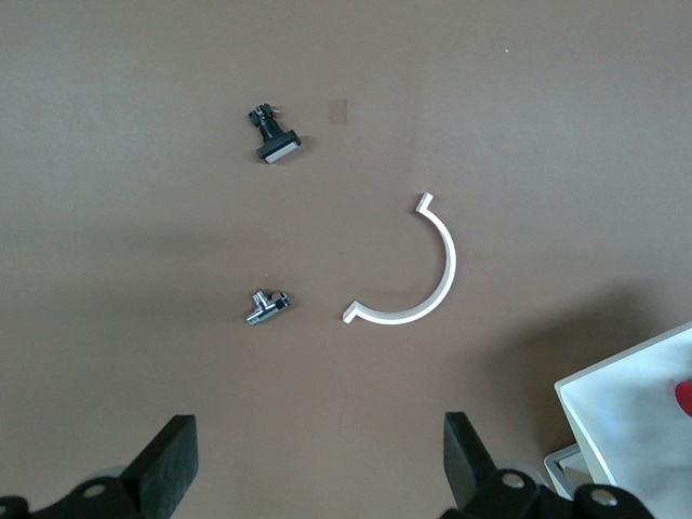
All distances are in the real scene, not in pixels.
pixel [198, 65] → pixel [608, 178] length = 52.5 centimeters
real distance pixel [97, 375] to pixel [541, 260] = 61.8 centimeters
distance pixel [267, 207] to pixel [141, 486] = 43.8 centimeters
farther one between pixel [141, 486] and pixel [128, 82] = Pixel [128, 82]
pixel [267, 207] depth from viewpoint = 52.8 centimeters
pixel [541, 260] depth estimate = 55.0 centimeters
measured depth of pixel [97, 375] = 57.0 centimeters
